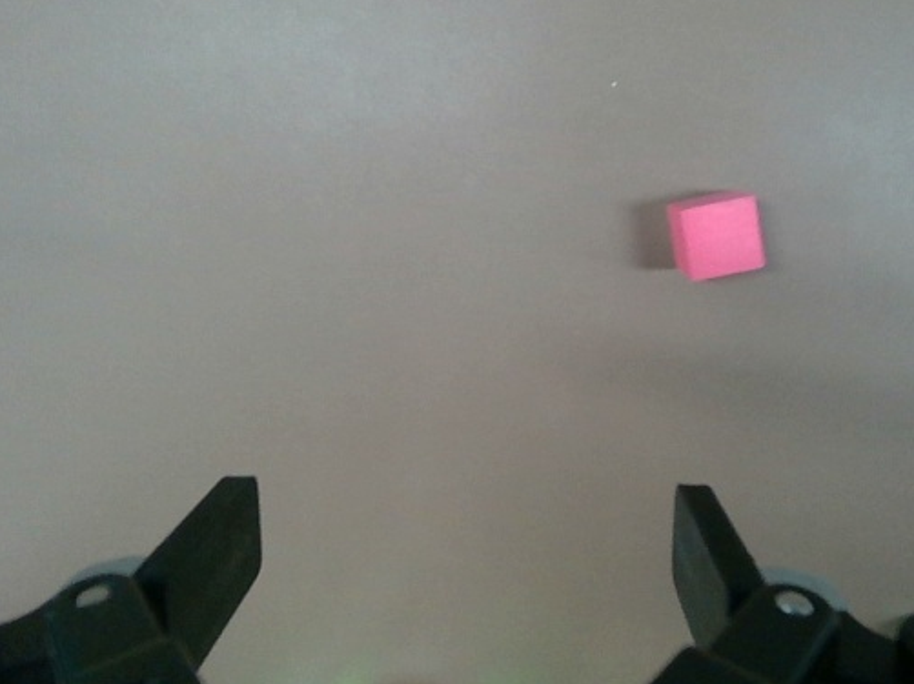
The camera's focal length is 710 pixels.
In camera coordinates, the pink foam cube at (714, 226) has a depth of 56.3 cm.
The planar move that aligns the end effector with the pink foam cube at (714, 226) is 17.1 cm right and 5.1 cm up.
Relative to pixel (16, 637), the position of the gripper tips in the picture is higher.
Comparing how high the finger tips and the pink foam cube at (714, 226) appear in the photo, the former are lower.
